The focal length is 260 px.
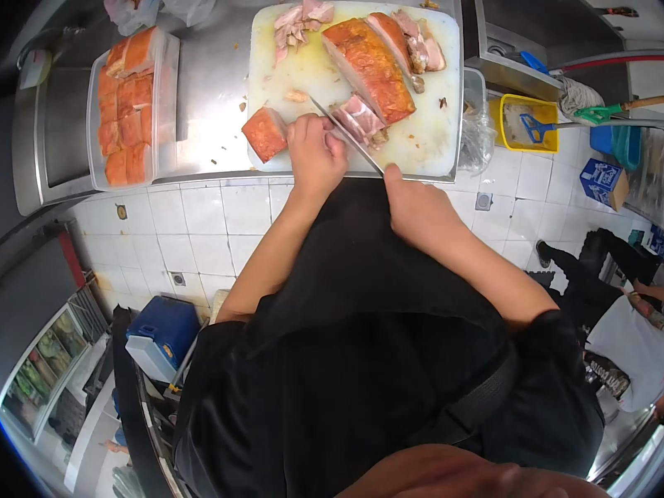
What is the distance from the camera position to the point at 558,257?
4.694 ft

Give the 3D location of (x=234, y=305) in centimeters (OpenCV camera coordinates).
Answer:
(-14.3, 8.4, 35.0)

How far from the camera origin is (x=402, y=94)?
0.337 meters

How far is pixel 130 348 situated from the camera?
117.6cm

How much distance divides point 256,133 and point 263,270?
0.213 m

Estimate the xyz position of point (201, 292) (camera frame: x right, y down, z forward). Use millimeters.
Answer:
(-959, 326, 1683)

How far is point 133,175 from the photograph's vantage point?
0.414 m

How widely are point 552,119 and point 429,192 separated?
1.250m

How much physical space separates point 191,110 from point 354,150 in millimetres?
366

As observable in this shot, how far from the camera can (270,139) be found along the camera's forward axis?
1.190ft

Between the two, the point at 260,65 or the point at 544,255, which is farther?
the point at 544,255

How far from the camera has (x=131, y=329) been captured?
127.6cm

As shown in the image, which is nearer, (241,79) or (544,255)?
(241,79)

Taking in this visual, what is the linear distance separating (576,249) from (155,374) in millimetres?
3256

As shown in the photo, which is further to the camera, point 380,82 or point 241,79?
point 241,79

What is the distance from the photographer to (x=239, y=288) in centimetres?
36.3

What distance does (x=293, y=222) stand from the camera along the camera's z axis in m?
0.377

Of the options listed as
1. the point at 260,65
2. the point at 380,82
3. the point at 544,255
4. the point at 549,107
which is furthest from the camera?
the point at 544,255

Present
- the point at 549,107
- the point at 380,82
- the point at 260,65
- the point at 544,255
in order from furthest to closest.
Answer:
the point at 544,255 > the point at 549,107 > the point at 260,65 > the point at 380,82

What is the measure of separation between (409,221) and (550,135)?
1252mm

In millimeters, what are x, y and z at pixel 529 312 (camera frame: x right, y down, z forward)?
(243, 83, 239)

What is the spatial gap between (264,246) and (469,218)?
4.528ft

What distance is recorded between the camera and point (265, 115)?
349mm
